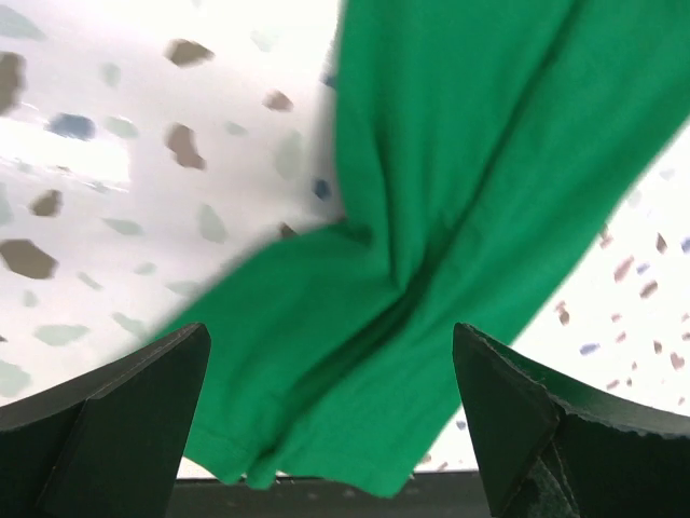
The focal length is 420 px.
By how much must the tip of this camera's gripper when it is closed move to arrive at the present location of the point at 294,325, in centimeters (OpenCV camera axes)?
(-2.1, 0.8, 6.7)

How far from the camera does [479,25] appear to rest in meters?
0.185

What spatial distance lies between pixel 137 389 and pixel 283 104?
12.7cm

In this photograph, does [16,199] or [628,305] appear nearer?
[16,199]

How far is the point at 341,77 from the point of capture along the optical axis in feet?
0.583

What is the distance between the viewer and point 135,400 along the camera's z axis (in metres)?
0.096

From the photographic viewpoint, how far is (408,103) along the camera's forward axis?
0.188 metres

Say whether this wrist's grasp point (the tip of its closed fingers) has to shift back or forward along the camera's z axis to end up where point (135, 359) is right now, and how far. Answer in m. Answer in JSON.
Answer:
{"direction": "back", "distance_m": 0.043}

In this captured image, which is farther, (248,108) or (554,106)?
(554,106)

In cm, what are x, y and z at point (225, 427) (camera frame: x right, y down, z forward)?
(-7.1, 9.3, 23.6)

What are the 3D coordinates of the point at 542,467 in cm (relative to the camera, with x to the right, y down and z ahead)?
(3.7, 4.0, 8.1)

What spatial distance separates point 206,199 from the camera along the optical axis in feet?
0.604

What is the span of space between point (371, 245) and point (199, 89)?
3.93 inches

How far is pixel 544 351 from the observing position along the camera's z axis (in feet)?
0.987

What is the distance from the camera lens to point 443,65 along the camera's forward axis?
0.621 feet

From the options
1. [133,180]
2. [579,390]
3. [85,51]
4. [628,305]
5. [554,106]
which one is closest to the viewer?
[579,390]

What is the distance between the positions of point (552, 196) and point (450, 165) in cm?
6.7

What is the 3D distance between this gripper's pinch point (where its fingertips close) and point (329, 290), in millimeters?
64

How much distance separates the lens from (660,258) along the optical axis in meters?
0.296

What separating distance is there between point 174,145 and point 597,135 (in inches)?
8.45

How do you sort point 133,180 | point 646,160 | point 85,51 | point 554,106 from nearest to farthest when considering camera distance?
point 85,51 < point 133,180 < point 554,106 < point 646,160

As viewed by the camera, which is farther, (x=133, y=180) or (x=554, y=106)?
(x=554, y=106)

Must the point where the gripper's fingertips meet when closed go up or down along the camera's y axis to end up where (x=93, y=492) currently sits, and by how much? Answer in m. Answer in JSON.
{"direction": "down", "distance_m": 0.020}

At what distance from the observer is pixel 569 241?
0.247 metres

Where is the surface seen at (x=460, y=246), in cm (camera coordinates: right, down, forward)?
(5.7, -0.8, 22.0)

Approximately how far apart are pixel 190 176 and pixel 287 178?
0.136 ft

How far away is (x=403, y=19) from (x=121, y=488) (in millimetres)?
187
